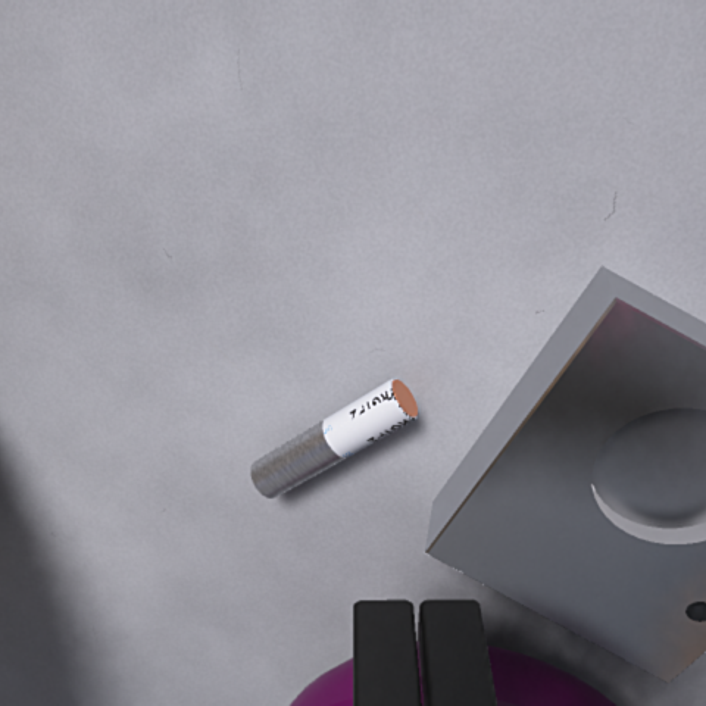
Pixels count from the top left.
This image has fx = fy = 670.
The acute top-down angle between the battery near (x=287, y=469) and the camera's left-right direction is 38°.
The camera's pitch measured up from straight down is 27°.
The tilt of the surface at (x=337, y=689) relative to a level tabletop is 87°.
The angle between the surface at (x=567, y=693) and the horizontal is 80°.
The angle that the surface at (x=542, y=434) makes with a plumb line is 90°.
